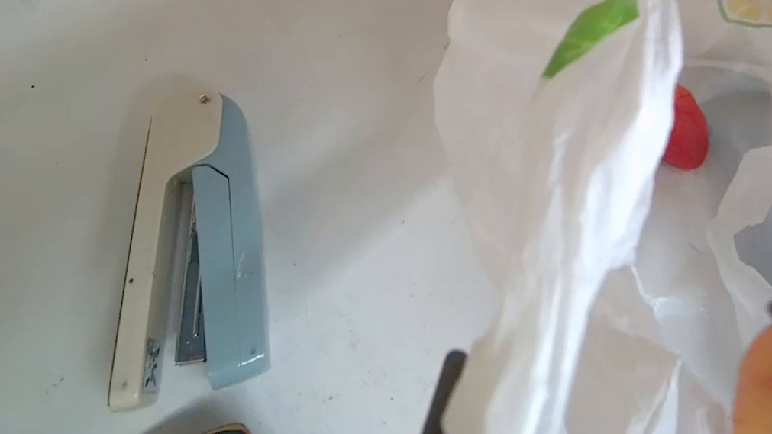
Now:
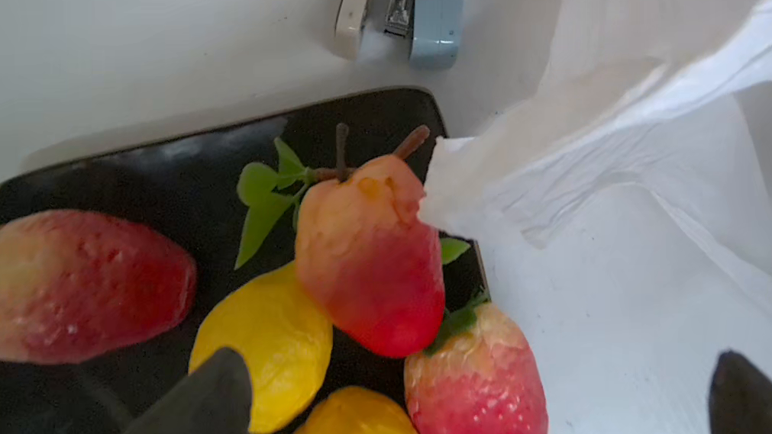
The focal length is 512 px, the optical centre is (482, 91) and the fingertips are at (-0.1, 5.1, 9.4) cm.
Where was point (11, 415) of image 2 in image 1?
out of view
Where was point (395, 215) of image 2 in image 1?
out of view
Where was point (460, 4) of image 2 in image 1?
[261, 308]
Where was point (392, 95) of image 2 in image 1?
out of view
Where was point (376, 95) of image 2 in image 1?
out of view
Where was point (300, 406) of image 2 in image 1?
out of view
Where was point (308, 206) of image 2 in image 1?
out of view
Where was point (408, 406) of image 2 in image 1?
out of view
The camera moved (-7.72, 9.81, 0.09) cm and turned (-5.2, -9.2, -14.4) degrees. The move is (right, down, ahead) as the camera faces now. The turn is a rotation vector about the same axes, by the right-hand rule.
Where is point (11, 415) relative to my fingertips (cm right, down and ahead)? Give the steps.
In image 1: out of view, so can't triangulate
Depth by eye ≈ 20.1 cm
Right of the camera ≈ -18.6 cm
Down from the camera ≈ 11.9 cm
Offset = (right, down, depth) - fingertips = (-18.6, 11.9, 20.1) - (-0.1, 5.1, 9.4) = (-18.5, 6.8, 10.7) cm
Would the fingertips close on that exact spot? no
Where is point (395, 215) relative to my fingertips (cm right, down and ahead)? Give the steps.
In image 1: out of view, so can't triangulate
Depth by eye ≈ 18.4 cm
Right of the camera ≈ -3.1 cm
Down from the camera ≈ 4.2 cm
Offset = (right, down, depth) - fingertips = (-3.1, 4.2, 18.4) - (-0.1, 5.1, 9.4) = (-3.0, -0.9, 9.0) cm
Would the fingertips close on that exact spot? no
